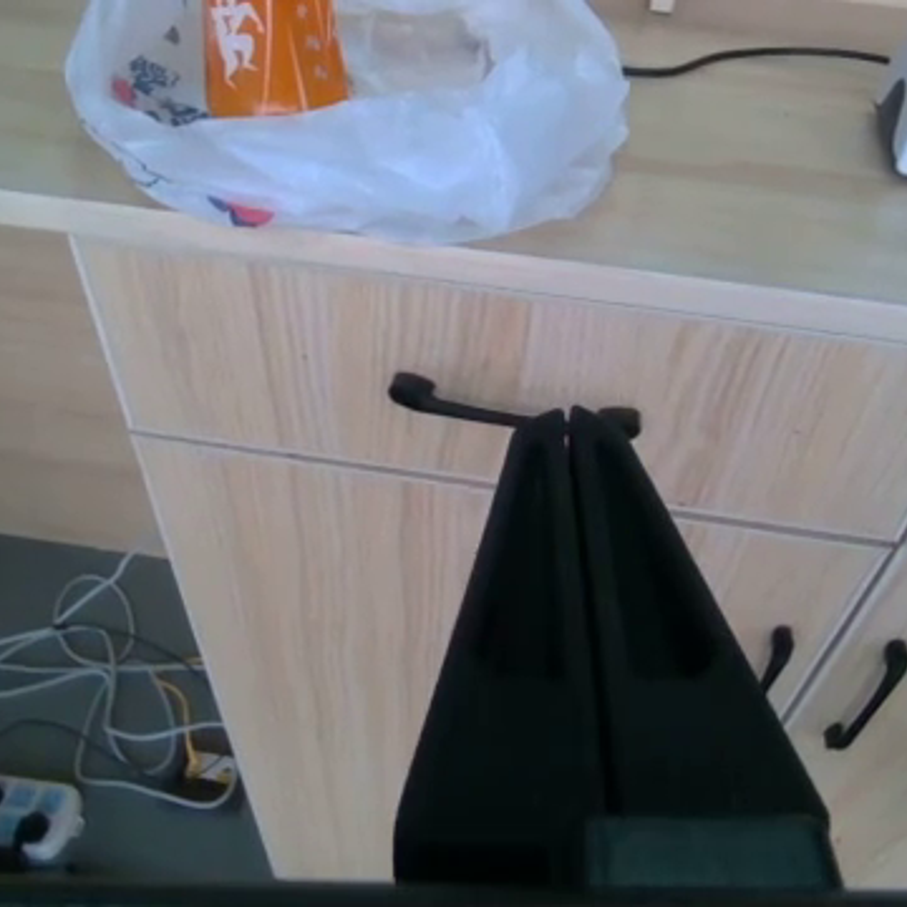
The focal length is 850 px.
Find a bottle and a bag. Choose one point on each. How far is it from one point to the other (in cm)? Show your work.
Bottle: at (275, 66), depth ≈ 38.3 cm
Bag: at (462, 152), depth ≈ 31.2 cm
Gap across the image ≈ 11.2 cm
Depth gap = 38.3 − 31.2 = 7.1 cm
Distance = √(gap across the image² + depth gap²) = √(11.2² + 7.1²) = 13.3 cm
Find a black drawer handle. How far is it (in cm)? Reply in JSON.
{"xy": [842, 734], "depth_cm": 60.8}
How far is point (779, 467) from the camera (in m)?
0.452
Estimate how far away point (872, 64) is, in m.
0.610
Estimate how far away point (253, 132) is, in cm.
32.7
